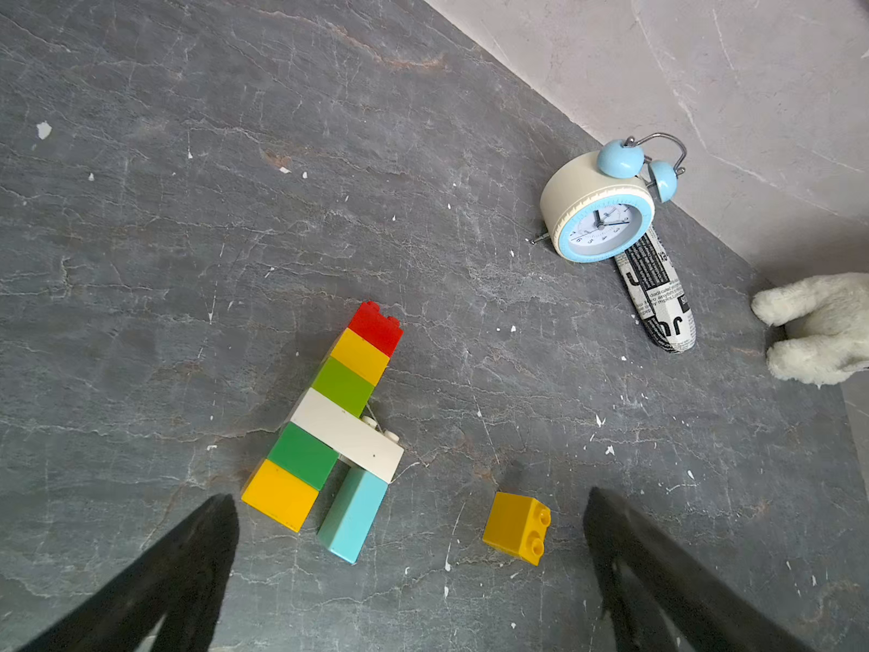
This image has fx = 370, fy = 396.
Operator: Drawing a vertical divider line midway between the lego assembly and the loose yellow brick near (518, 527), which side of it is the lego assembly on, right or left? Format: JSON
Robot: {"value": "left"}
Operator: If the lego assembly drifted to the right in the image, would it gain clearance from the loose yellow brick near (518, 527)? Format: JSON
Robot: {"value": "no"}
